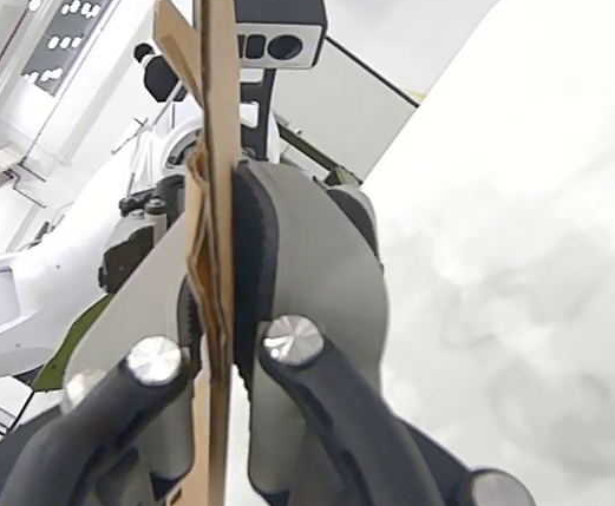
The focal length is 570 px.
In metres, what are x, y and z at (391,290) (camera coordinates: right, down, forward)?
(0.070, 0.030, 0.494)

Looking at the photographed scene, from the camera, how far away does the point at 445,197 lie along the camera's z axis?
495 mm

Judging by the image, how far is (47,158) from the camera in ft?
18.717

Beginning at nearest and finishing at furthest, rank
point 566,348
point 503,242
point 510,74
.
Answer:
point 566,348, point 503,242, point 510,74

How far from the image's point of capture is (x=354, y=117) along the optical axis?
1.404 meters

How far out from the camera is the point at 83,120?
5.660 metres

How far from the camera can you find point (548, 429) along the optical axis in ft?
0.958

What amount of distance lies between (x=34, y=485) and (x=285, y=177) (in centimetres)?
6.7

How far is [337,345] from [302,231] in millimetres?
20

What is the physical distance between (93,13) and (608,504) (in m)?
6.621

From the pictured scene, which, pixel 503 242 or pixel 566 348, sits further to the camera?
pixel 503 242

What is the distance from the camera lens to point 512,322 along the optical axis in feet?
1.154

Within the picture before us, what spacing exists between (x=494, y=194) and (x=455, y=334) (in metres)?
0.115

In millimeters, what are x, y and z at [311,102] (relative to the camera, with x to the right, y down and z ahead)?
(8, -384, 1386)

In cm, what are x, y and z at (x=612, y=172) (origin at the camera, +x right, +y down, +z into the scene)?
(17.8, -4.8, 33.8)

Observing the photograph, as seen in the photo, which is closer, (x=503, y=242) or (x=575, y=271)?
(x=575, y=271)

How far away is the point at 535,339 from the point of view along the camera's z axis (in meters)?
0.330

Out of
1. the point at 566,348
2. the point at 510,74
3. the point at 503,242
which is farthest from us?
the point at 510,74

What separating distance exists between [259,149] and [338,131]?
3.559 feet

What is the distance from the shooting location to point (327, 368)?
8.2 cm

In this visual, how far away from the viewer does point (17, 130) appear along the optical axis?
19.802ft
